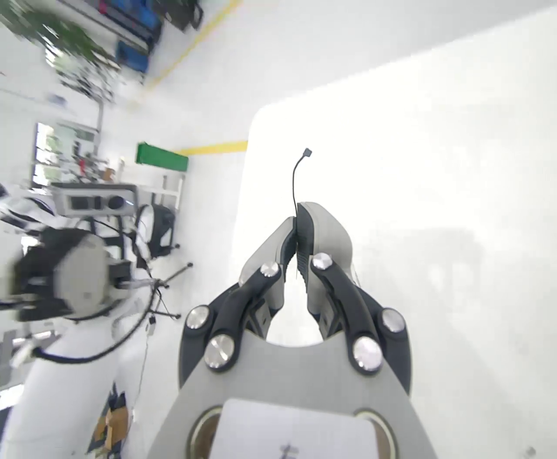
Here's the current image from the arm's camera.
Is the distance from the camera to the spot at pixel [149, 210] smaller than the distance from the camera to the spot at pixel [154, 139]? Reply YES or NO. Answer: YES
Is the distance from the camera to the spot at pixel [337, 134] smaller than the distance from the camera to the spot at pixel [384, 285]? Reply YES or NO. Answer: NO
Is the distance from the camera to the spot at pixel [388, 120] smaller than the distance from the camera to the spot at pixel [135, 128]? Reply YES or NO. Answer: YES
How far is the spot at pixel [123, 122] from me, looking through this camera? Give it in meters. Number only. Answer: 4.45
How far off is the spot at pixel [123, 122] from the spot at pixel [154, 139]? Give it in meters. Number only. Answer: 2.10
